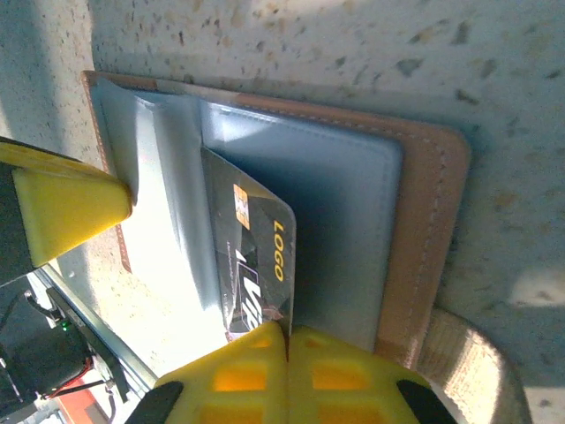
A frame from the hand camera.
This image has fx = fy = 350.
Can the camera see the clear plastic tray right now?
No.
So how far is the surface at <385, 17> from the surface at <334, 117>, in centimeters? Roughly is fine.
2cm.
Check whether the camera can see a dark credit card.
Yes.
